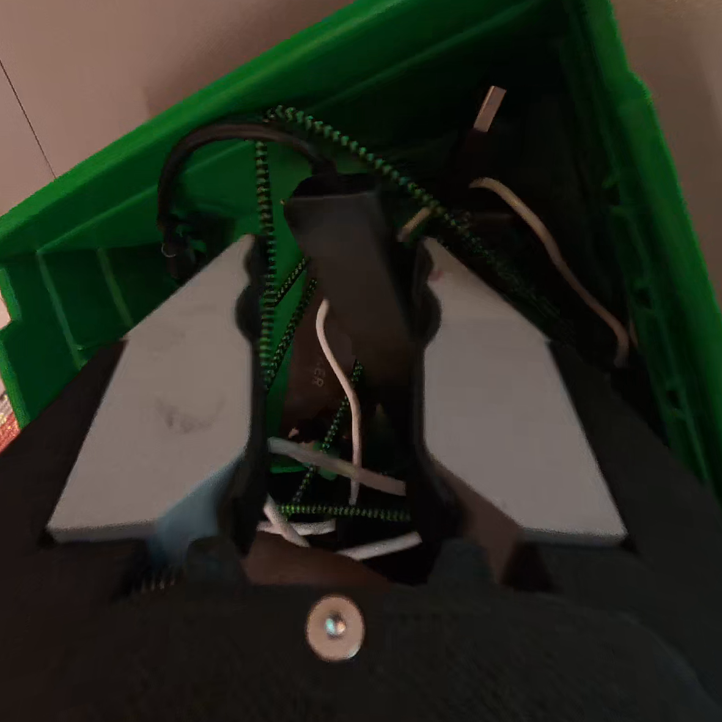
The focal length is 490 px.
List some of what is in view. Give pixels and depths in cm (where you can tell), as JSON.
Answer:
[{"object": "green-black braided cable", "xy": [268, 320]}, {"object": "dark grey USB hub", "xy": [357, 288], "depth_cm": 12.9}, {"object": "green bin", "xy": [389, 54], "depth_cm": 10.3}, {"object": "loose silver USB plug", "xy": [490, 110], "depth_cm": 13.0}]

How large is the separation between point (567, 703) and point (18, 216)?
0.180 m

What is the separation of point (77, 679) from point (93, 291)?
18.8 centimetres

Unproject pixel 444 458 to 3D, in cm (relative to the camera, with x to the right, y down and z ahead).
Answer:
(1.2, 1.3, 7.5)

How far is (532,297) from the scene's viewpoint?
149 millimetres

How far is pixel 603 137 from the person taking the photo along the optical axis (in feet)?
0.334

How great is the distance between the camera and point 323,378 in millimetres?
207

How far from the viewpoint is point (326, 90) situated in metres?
0.114

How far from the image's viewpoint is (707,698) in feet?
0.179

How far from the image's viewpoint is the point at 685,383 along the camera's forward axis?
106 millimetres

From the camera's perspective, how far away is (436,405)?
3.25 inches

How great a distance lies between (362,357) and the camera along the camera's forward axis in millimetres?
145

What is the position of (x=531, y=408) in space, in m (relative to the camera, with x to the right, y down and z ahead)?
(0.027, 0.007, 0.083)
